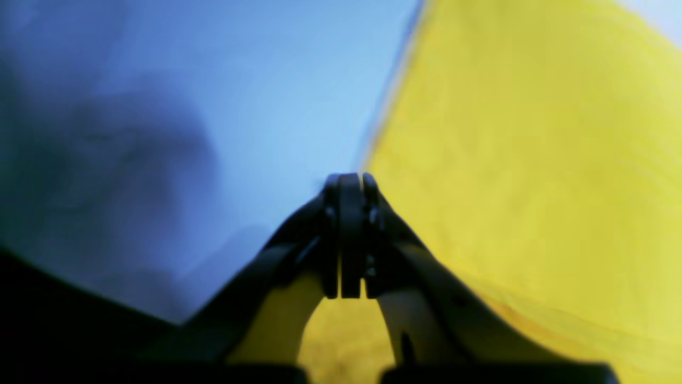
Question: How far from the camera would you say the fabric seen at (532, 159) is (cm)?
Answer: About 24.0cm.

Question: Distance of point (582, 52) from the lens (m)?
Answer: About 0.259m.

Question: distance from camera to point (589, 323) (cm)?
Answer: About 22.2cm.

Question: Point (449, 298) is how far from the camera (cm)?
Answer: About 6.1cm.

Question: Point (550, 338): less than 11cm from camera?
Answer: No.

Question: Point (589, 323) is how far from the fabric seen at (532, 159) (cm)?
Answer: About 13.5cm.

